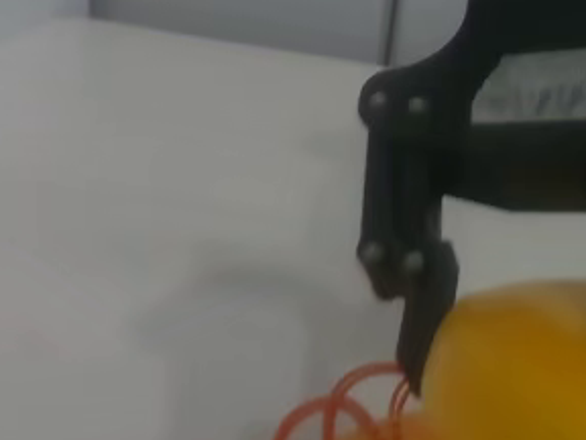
1. Where along the depth axis is pixel column 212, row 271, counting from the camera?
1. 54.6 centimeters
2. 97.9 centimeters
1
2. What's the camera depth reading for pixel column 106, row 137?
1. 120.4 centimeters
2. 69.5 centimeters
3. 208.8 centimeters
2
3. which is deeper pixel column 336, row 367 or pixel column 125, row 218
1. pixel column 336, row 367
2. pixel column 125, row 218
2
